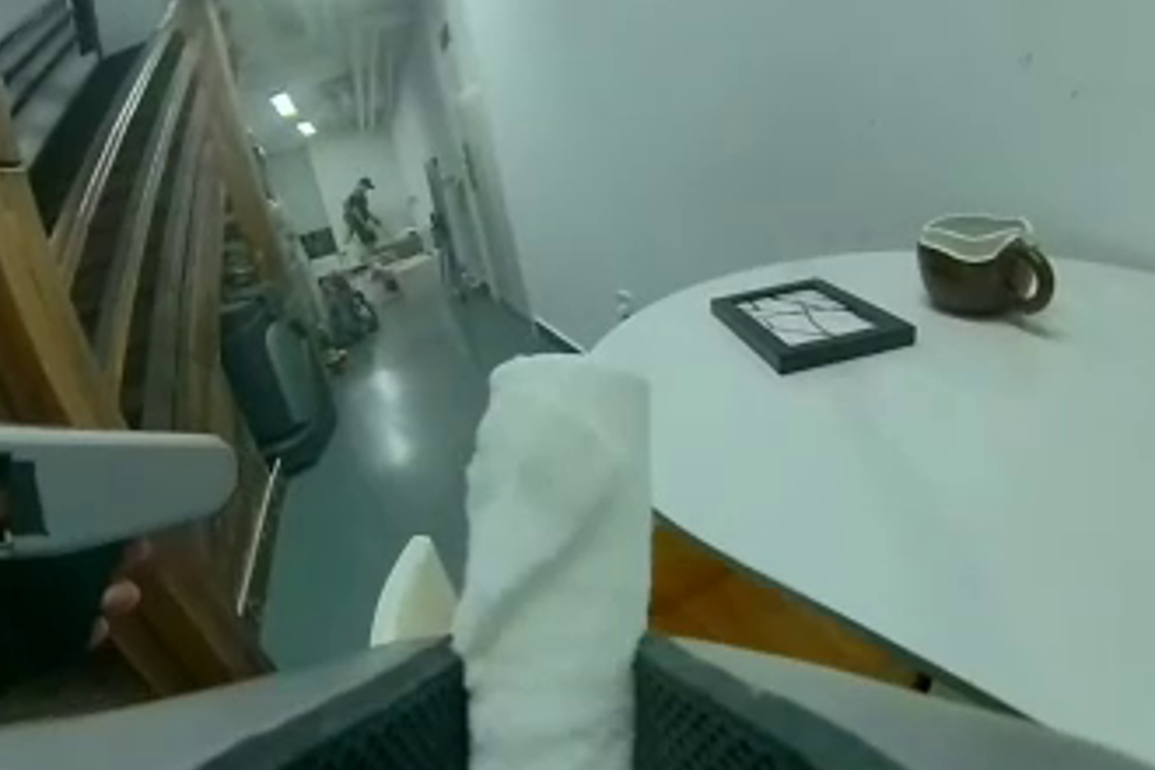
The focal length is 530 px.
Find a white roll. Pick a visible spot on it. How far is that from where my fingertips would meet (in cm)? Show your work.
Where the fingertips would meet: pixel (523, 636), depth ~ 10.7 cm
White roll: pixel (551, 614), depth ~ 9.6 cm
Forward = object depth - fingertip depth = 9.6 - 10.7 = -1.1 cm
Right of the fingertips ~ 0.6 cm
Down from the fingertips ~ -1.0 cm
Total distance = sqrt(forward**2 + right**2 + down**2) = sqrt((-1.1)**2 + 0.6**2 + (-1.0)**2) = 1.6 cm
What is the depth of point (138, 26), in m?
2.93
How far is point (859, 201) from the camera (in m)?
0.73
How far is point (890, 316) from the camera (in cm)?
37.1
